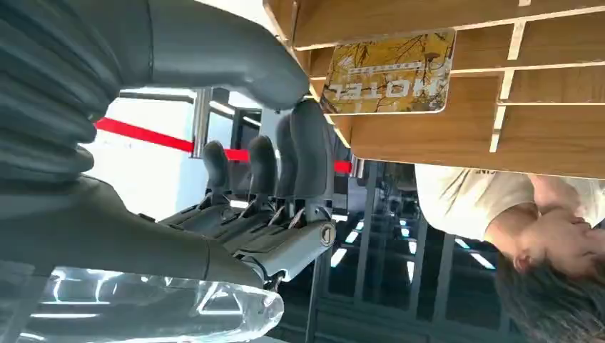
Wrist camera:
In the real world, how wide is the yellow patterned card (millimeters)?
Answer:
52 mm
For the red barrier tape located at (x=110, y=125) and the yellow patterned card, whose distance to the camera is larger?
Answer:
the red barrier tape
